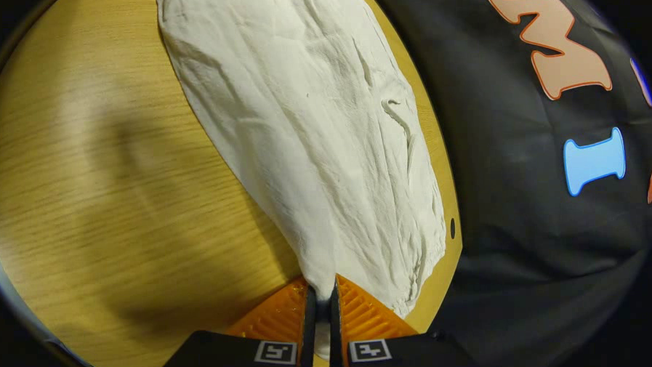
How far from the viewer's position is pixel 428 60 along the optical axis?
55.4 cm

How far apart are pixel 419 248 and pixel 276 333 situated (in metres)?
0.199

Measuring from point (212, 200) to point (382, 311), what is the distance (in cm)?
10.7

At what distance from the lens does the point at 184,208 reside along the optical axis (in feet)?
0.299

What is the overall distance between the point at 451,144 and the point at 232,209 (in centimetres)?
65.3

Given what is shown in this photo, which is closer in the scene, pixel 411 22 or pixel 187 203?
pixel 187 203

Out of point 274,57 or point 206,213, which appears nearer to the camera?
point 206,213

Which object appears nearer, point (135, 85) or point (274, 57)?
point (135, 85)

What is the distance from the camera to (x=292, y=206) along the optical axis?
0.413 ft

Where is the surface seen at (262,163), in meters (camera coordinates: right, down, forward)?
(-0.034, -0.012, 0.119)

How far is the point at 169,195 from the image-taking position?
0.284 ft

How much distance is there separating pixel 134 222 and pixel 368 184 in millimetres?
168

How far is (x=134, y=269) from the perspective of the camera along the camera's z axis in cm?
6.7

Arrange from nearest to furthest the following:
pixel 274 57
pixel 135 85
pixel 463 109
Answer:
pixel 135 85
pixel 274 57
pixel 463 109

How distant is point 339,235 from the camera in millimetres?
155

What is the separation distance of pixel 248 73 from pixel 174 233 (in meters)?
0.104

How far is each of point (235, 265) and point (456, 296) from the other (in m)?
0.891

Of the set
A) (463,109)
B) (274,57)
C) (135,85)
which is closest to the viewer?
(135,85)

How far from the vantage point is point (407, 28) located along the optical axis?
564mm

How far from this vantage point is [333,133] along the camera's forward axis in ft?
0.536

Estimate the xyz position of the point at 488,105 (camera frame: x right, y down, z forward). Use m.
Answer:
(0.430, -0.227, 0.467)

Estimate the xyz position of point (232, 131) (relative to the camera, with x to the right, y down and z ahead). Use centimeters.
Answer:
(-4.8, -3.1, 11.1)

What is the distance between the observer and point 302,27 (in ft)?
0.533
